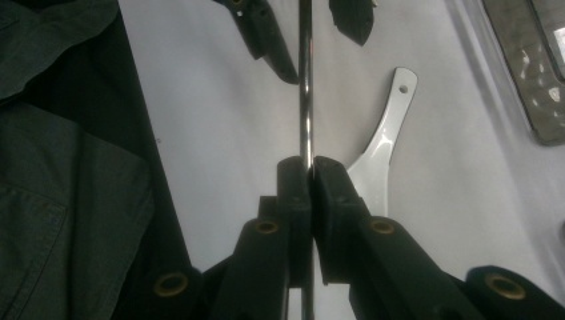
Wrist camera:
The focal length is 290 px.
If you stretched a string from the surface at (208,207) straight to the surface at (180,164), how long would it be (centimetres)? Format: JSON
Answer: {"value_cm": 3.3}
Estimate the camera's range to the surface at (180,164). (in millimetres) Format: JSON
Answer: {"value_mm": 186}
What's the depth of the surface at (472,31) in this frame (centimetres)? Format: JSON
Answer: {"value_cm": 20.4}
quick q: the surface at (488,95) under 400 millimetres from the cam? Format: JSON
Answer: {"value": true}
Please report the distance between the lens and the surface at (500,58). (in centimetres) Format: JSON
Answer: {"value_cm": 20.3}
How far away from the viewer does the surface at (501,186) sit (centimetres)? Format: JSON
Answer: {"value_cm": 19.4}
